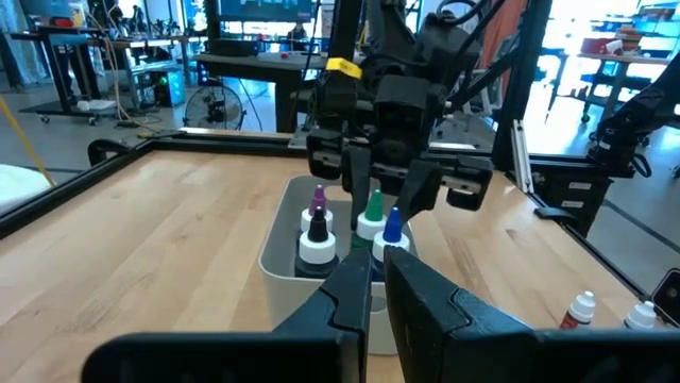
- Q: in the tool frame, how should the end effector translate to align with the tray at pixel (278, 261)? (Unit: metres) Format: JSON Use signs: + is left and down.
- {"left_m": 0.071, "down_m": 0.113}
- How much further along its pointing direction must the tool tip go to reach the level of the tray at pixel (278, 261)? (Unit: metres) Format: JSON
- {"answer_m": 0.186}
